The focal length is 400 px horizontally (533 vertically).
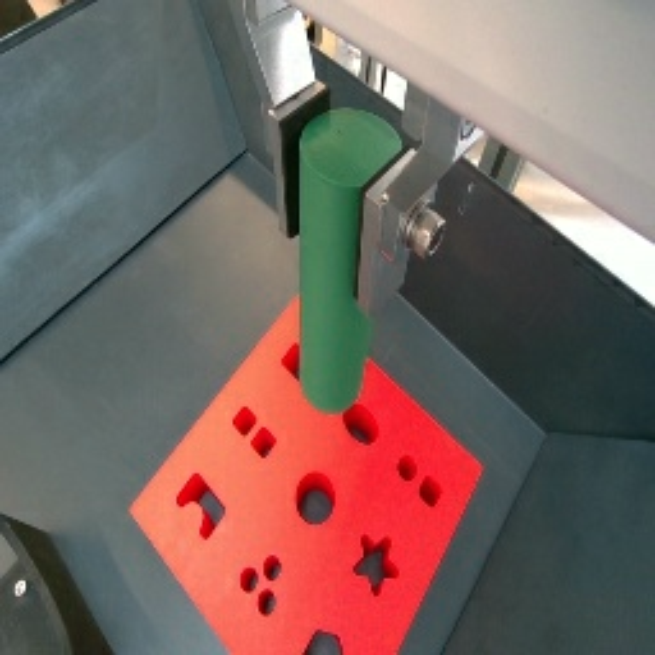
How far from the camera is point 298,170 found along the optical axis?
0.465 ft

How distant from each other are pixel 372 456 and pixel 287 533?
93 mm

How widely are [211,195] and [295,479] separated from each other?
340 mm

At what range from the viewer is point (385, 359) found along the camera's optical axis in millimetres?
469

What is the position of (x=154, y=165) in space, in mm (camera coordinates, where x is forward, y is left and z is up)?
(528, 220, 162)

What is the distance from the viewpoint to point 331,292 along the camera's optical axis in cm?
14.6

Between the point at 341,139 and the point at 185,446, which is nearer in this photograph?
the point at 341,139

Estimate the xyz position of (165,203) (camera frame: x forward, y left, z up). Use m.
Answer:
(0.537, 0.209, 0.126)

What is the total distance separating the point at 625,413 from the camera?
362 millimetres

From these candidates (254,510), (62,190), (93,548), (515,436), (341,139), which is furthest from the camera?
(62,190)

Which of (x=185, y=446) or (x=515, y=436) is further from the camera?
(x=515, y=436)

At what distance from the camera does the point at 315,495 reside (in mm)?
399

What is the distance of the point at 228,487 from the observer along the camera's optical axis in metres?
0.360

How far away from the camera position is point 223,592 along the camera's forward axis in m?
0.327

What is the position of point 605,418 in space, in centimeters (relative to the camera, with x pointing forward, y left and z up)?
(38.0, -27.4, -6.6)

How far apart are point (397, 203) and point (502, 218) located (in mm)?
310

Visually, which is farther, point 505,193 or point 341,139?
point 505,193

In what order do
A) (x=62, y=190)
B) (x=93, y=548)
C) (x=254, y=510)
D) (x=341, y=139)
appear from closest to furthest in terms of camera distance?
(x=341, y=139)
(x=254, y=510)
(x=93, y=548)
(x=62, y=190)

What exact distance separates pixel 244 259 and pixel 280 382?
17.1cm

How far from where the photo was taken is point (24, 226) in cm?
45.7

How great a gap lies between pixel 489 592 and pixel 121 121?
0.576 meters

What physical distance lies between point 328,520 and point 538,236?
26.7 centimetres

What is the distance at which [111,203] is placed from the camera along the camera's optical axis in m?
0.503
